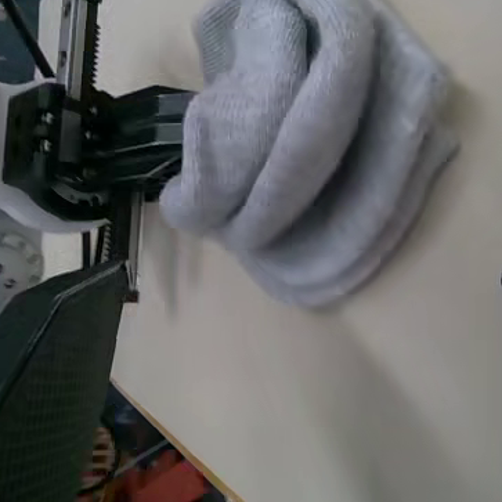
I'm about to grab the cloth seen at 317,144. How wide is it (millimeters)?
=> 79 millimetres
